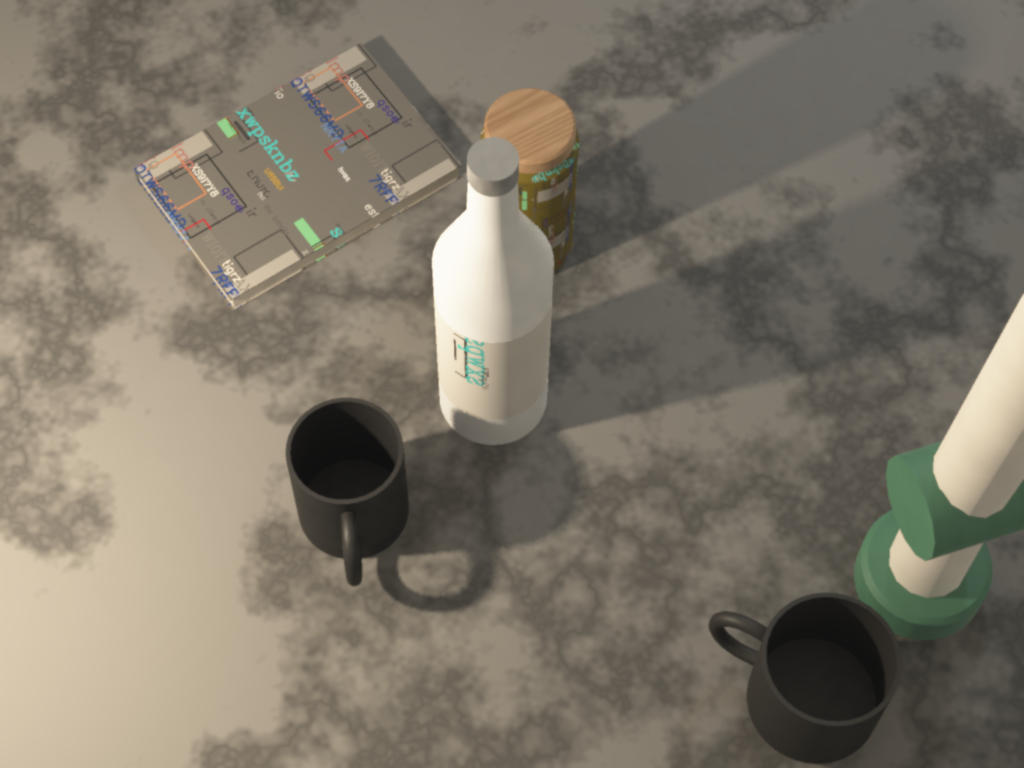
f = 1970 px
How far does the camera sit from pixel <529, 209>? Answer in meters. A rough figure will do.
1.4m

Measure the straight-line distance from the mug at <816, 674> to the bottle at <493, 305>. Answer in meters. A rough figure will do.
0.3m

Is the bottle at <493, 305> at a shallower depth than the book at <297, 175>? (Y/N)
Y

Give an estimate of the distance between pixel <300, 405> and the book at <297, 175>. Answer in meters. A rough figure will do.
0.2m

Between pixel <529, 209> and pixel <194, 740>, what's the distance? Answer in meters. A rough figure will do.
0.4m

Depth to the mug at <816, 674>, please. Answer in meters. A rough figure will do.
1.3m

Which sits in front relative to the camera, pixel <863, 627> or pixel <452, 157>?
pixel <863, 627>

